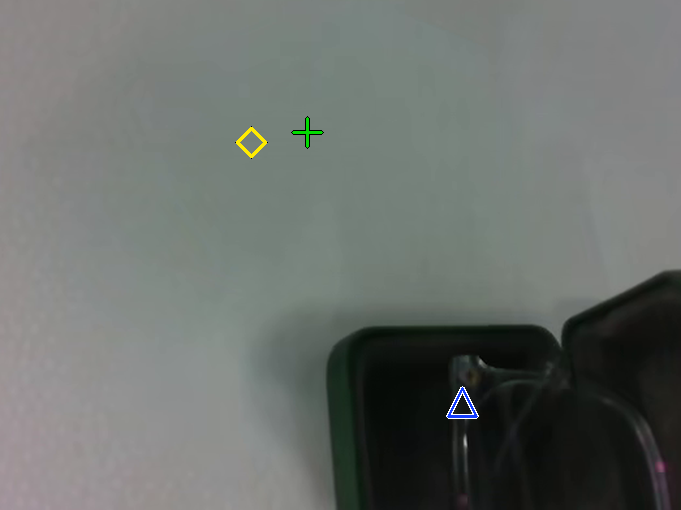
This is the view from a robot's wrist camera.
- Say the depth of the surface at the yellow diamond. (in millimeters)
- 237 millimeters
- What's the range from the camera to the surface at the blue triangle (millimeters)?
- 218 millimeters
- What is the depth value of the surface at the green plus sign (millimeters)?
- 245 millimeters
